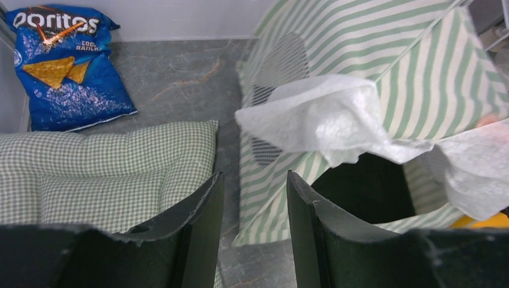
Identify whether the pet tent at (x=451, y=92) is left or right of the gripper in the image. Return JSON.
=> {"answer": "right"}
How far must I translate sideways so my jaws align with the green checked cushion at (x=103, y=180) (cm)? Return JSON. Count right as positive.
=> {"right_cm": -25.1}
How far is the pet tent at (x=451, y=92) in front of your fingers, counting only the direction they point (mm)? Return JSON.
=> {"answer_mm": 144}
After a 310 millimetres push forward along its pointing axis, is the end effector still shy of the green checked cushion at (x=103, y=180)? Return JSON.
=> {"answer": false}
